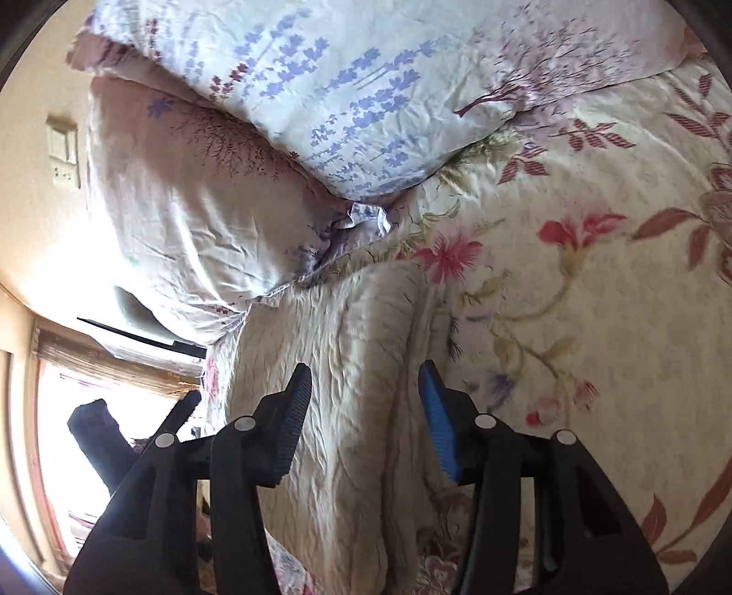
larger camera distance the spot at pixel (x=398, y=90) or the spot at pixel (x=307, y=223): The spot at pixel (x=307, y=223)
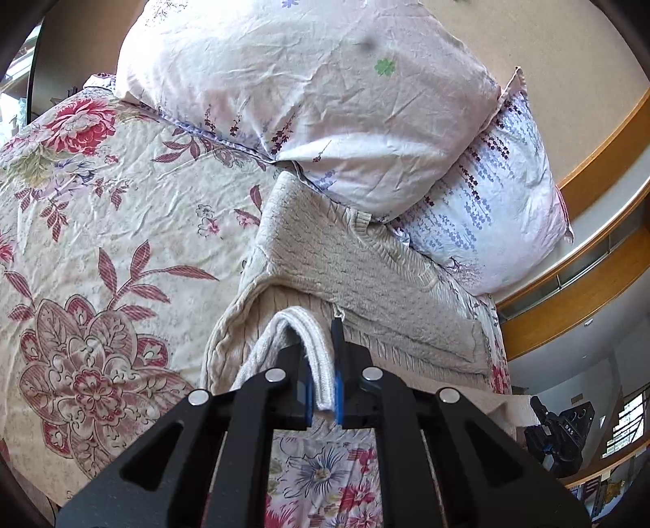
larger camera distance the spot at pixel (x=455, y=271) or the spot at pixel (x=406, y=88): The spot at pixel (x=455, y=271)
